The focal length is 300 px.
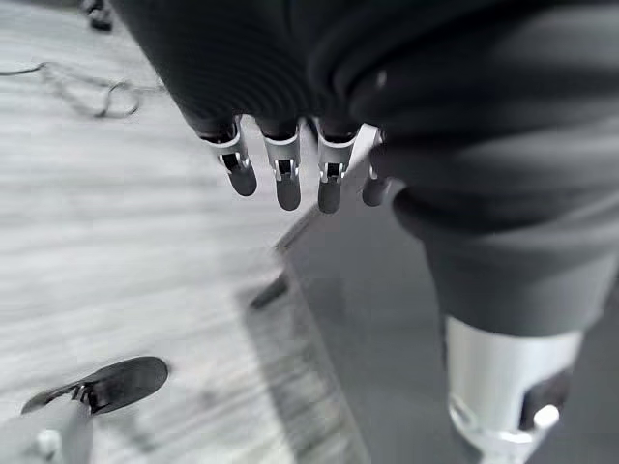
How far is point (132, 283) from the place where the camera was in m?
0.56

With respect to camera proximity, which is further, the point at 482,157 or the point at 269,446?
the point at 269,446

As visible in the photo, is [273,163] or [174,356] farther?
[174,356]

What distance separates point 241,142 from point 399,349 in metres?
0.32

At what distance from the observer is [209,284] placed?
62.6 centimetres

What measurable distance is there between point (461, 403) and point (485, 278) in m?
0.05

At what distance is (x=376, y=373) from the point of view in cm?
40.1

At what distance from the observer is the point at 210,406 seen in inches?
21.55

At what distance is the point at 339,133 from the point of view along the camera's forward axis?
133 millimetres

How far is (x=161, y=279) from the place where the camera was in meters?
0.58

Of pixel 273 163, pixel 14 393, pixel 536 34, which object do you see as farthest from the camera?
pixel 14 393

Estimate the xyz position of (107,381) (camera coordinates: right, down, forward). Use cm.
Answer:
(-32.3, 20.5, 47.2)

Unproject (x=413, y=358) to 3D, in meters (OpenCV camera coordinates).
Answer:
(0.115, 0.127, 0.353)

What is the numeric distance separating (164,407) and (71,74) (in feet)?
2.42

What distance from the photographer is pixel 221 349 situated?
23.27 inches

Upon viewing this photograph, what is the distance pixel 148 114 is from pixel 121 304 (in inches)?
18.40

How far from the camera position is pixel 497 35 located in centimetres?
4.1

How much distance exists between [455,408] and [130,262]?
616 mm

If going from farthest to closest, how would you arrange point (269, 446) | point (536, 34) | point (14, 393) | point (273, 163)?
point (269, 446), point (14, 393), point (273, 163), point (536, 34)

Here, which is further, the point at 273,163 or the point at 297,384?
the point at 297,384

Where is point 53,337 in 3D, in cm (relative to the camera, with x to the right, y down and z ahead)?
(-40.9, 13.8, 47.3)

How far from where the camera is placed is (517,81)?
43mm

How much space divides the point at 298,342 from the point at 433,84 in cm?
68.1
